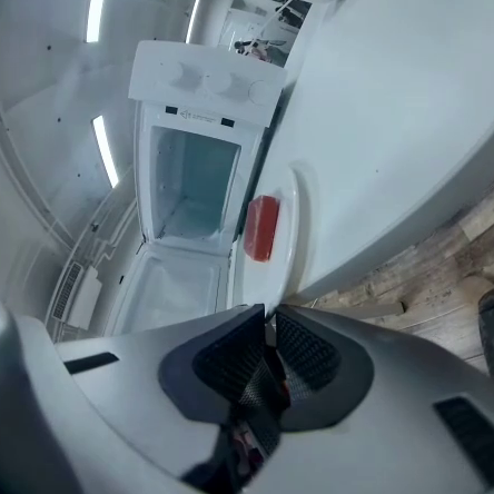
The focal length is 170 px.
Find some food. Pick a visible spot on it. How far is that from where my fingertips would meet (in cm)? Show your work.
Where the fingertips would meet: pixel (259, 302), depth ≈ 10.7 cm
Food: pixel (262, 227), depth ≈ 16.5 cm
Forward = object depth - fingertip depth = 16.5 - 10.7 = 5.8 cm
Right of the fingertips ≈ -0.1 cm
Down from the fingertips ≈ -4.9 cm
Total distance = sqrt(forward^2 + right^2 + down^2) = sqrt(5.8^2 + (-0.1)^2 + (-4.9)^2) = 7.6 cm
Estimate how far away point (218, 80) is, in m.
0.19
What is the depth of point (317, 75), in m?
0.14
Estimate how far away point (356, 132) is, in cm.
7.6
